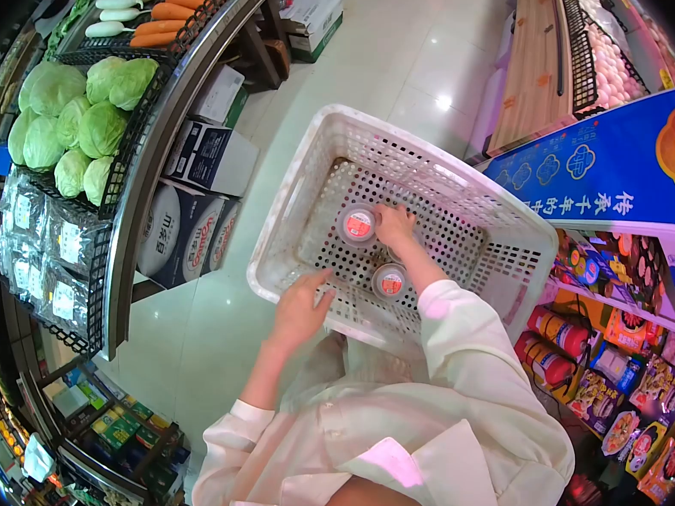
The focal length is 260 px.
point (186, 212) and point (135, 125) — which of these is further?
point (186, 212)

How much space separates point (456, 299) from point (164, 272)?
3.050 feet

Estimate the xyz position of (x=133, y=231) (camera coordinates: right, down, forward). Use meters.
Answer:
(-0.519, -0.062, 0.523)

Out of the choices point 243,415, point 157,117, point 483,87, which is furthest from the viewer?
point 483,87

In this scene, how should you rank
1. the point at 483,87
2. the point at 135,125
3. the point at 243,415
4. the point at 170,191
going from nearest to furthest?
the point at 243,415
the point at 135,125
the point at 170,191
the point at 483,87

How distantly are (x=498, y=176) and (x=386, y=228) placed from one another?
613mm

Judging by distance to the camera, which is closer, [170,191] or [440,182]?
[440,182]

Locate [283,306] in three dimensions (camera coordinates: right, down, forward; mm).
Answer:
(-74, 74, 355)

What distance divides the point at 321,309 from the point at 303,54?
1.34m

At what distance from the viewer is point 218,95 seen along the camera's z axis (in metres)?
0.90

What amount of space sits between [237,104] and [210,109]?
244 mm

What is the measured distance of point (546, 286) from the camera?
40.36 inches

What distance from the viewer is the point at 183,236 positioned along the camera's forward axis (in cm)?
81.6

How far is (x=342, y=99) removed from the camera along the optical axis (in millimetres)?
1143

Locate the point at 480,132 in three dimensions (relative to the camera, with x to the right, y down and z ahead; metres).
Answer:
(0.684, -0.586, 1.036)

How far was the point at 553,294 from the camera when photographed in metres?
1.06

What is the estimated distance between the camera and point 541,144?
1.825 feet

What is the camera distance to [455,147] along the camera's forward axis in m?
1.22

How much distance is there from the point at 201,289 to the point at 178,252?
546 millimetres

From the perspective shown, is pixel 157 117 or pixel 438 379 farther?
pixel 157 117

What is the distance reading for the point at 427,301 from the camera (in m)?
0.40

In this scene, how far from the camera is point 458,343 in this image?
302 mm

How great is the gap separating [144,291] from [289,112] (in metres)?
1.08
